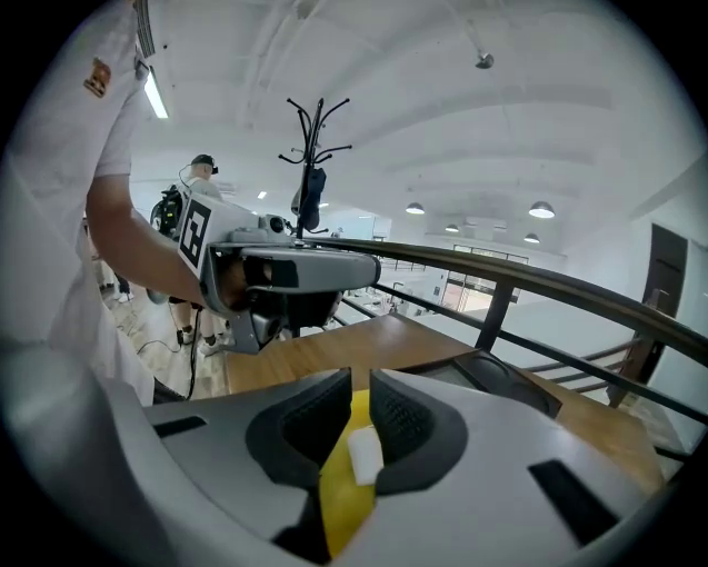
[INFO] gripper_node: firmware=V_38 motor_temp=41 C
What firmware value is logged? The logged firmware value is V_38.
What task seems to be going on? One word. Grasping
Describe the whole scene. A gripper with dark textured jaws is in the foreground, with something yellow and a small white object between them. A person in a white shirt holds another grey gripper device beside a wooden table. Behind them are a dark railing, a coat rack, another person wearing a cap and a bright white interior with hanging lamps.
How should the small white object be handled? Close the jaws on it slowly and gently so it does not slip or get crushed.
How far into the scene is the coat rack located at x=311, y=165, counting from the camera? approx. 0.84 m
